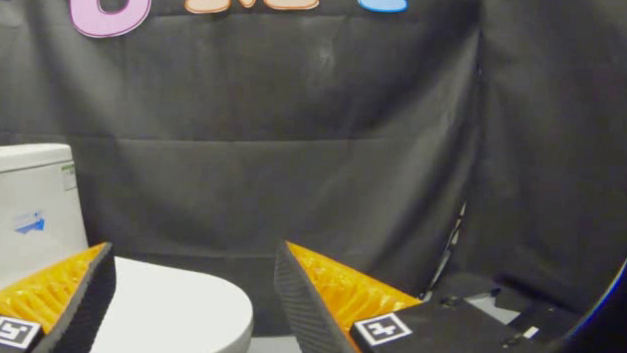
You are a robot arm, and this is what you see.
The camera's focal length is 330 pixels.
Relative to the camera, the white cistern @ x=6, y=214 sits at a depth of 40.7 centimeters.
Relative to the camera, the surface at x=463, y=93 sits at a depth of 92.4 centimeters.
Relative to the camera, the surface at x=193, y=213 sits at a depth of 83.1 centimeters.
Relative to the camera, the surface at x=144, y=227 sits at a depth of 80.9 centimeters.
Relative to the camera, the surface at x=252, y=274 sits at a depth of 89.2 centimeters.
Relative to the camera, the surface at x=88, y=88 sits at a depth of 69.4 centimeters.
